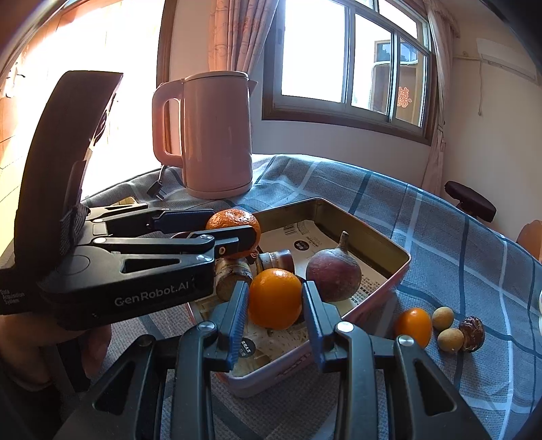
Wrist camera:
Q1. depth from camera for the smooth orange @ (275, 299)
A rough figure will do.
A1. ~114 mm

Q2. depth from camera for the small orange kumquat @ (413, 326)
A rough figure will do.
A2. ~131 mm

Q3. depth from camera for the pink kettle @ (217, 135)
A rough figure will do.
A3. ~317 mm

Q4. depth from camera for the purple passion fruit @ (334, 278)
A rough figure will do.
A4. ~160 mm

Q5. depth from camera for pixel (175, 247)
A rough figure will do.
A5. ~95 mm

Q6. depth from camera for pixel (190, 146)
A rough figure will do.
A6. ~327 mm

